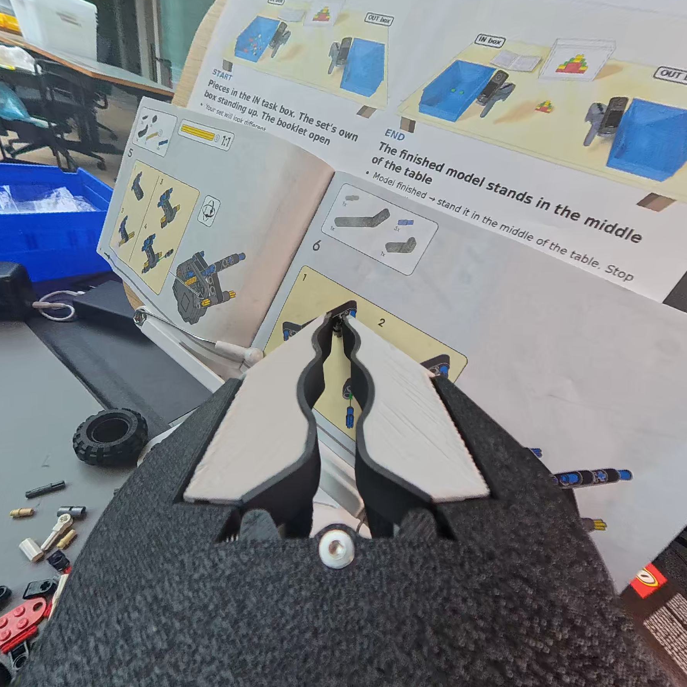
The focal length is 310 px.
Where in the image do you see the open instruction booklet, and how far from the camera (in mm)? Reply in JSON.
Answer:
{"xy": [217, 217], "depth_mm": 184}

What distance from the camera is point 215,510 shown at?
60 millimetres

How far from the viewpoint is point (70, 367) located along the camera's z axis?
0.354 meters

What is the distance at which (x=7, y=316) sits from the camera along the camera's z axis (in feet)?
1.232

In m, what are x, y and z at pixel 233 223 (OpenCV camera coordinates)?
(-0.063, -0.068, 0.179)

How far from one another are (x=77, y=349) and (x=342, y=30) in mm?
420

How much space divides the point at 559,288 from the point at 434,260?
0.167ft

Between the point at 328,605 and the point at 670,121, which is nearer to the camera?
the point at 328,605

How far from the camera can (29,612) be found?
0.642ft

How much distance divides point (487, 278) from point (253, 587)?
0.133 metres

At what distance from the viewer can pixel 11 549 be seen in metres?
0.220

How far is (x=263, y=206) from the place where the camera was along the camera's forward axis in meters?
0.171

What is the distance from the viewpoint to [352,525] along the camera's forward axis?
294 mm

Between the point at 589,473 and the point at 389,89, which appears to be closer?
the point at 589,473

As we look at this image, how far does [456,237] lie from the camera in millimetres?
141

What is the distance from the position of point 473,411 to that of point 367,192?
4.81 inches

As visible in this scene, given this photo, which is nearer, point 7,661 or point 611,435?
point 611,435

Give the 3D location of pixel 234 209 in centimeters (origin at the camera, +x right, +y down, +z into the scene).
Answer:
(-6.2, -7.6, 17.8)
